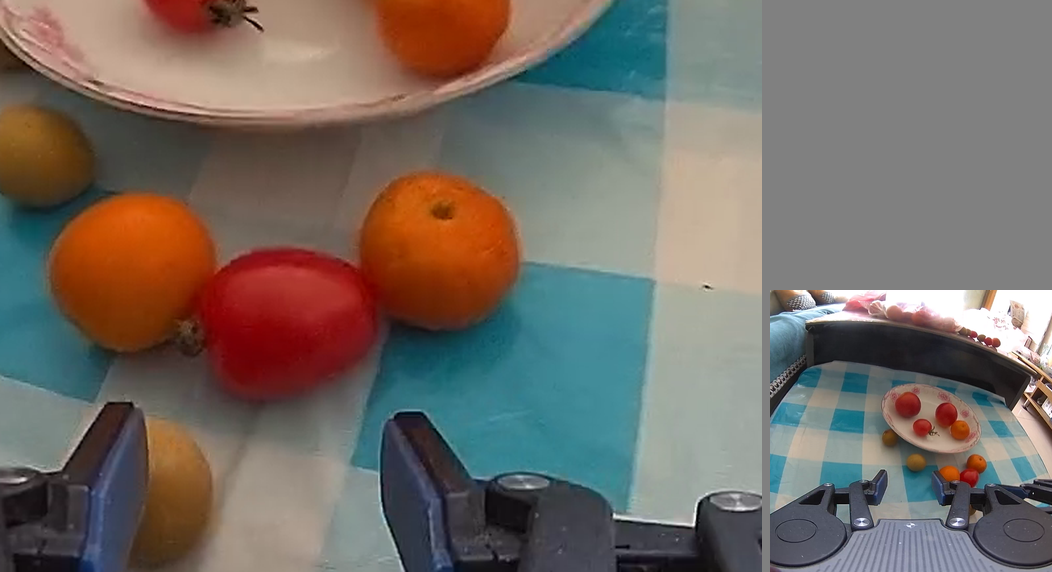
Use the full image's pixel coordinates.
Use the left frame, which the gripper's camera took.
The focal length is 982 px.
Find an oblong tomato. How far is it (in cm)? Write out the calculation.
Pixel: (288, 322)
Edge pixels: (205, 346), (374, 291)
Span in pixels = √((374 - 205)² + (346 - 291)²) = 178 px
Real span ≈ 3.5 cm
Depth = focal length · real span / span in pixels = 982 · 3.5 / 178 = 19.3 cm
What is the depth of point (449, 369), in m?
0.199
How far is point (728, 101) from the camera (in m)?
0.234
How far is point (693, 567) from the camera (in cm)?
8.7
